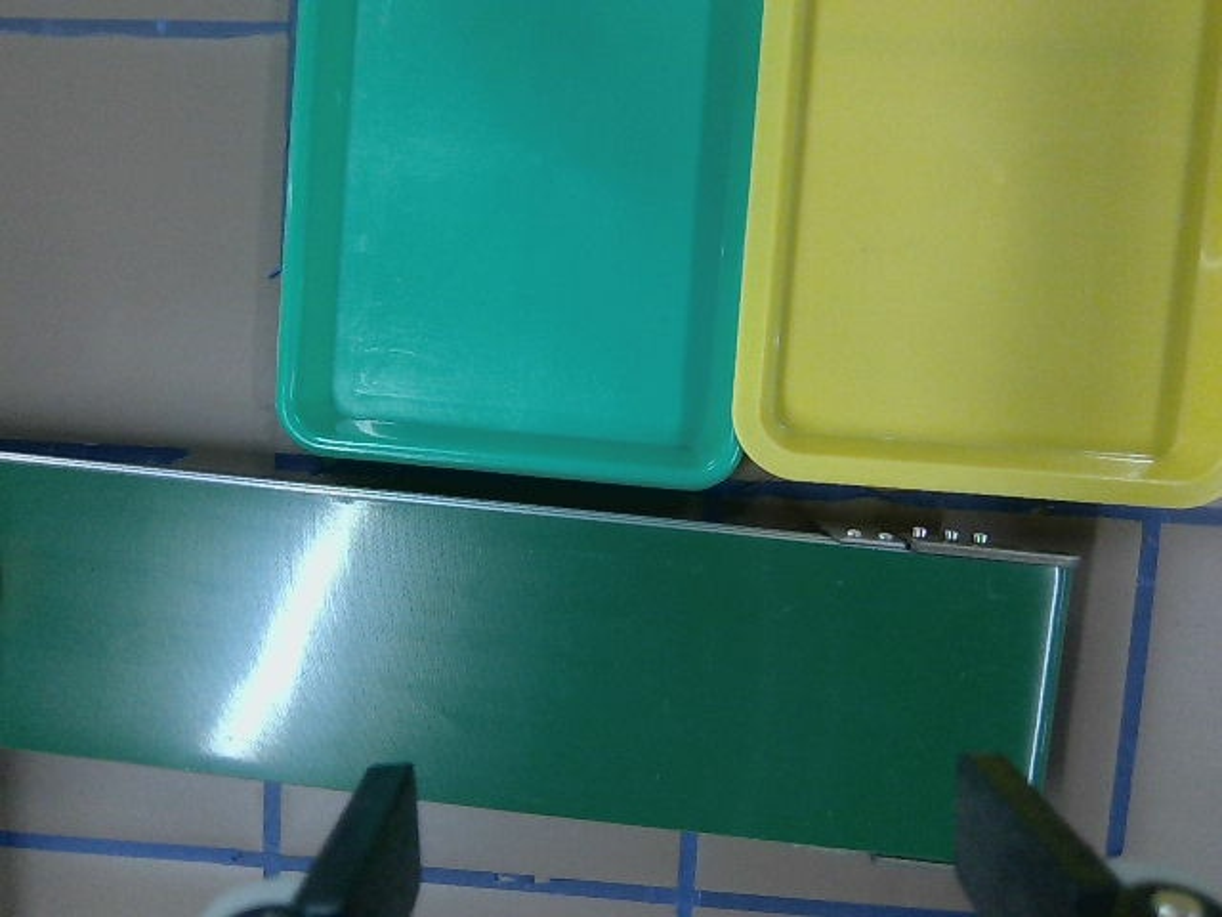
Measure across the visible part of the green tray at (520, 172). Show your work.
Actual size ≈ 24.1 cm
Opposite edges: (288, 223), (742, 245)
Size in the image = √((742 - 288)² + (245 - 223)²) = 455 px
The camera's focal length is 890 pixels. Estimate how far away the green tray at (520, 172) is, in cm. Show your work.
Depth = focal length × actual size / size in the image = 890 × 24.1 / 455 = 47.1 cm
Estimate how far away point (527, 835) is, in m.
0.51
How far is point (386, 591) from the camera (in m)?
0.43
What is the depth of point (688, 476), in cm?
46.6
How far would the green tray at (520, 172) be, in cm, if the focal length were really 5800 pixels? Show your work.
Depth = focal length × actual size / size in the image = 5800 × 24.1 / 455 = 307.2 cm
